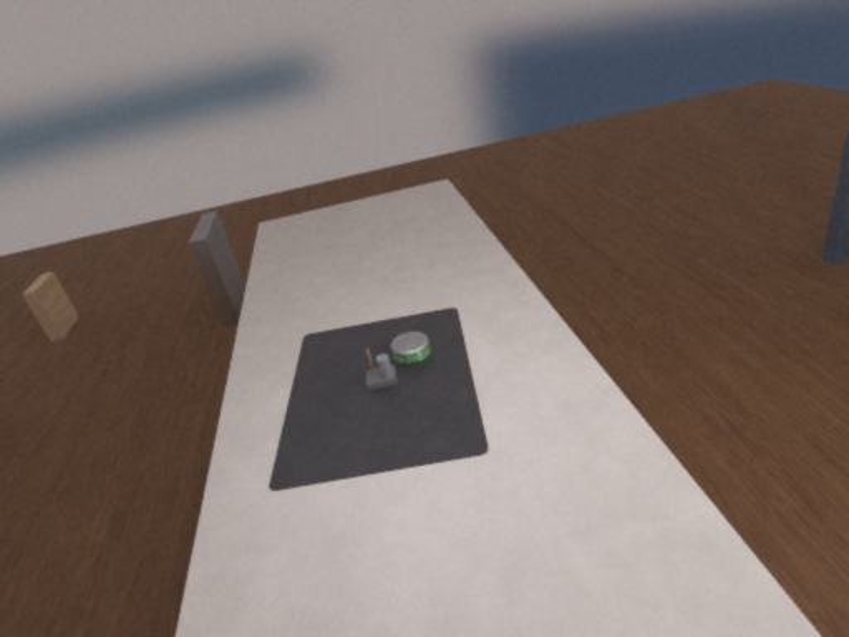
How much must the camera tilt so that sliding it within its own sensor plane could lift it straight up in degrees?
About 31 degrees
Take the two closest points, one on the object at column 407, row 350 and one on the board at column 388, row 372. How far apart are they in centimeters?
About 2.0 cm
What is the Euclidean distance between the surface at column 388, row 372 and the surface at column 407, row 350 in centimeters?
About 7.1 cm
